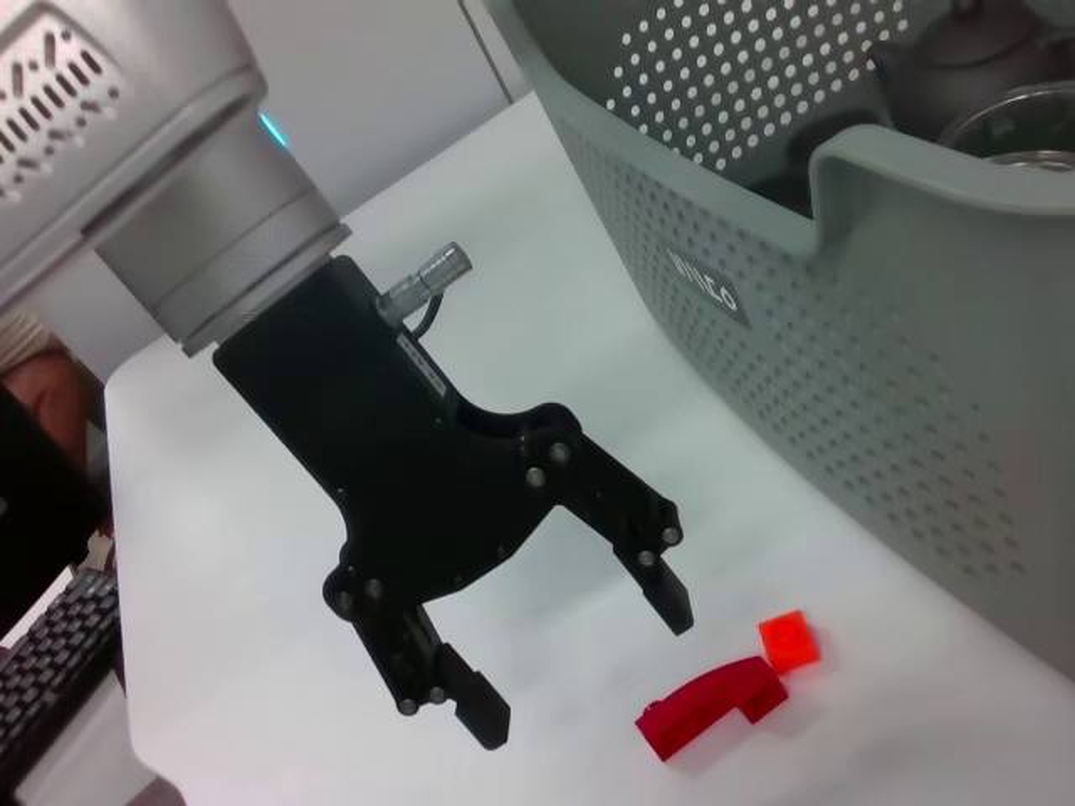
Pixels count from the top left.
estimated width of the small red cube (millimeters):
17
distance camera to the red block (millimeters):
338
range to the small red cube (millimeters):
341
